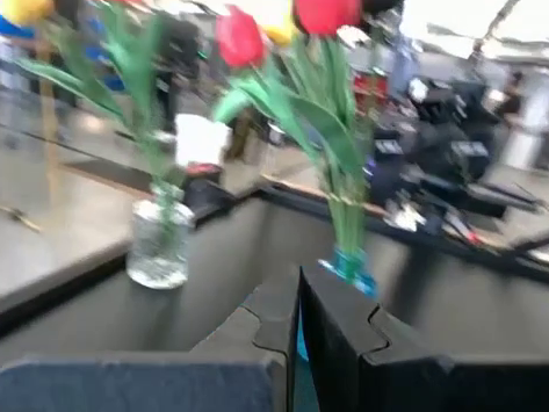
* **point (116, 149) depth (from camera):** 4003 mm
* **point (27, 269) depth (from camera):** 1805 mm
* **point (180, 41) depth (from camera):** 4057 mm
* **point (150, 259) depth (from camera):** 401 mm
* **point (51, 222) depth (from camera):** 2309 mm
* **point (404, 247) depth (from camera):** 687 mm
